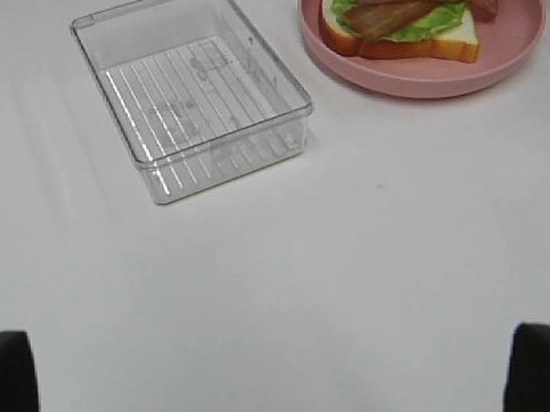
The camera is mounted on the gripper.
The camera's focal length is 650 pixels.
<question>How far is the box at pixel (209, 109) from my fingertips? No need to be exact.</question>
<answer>Roughly 43 cm.</answer>
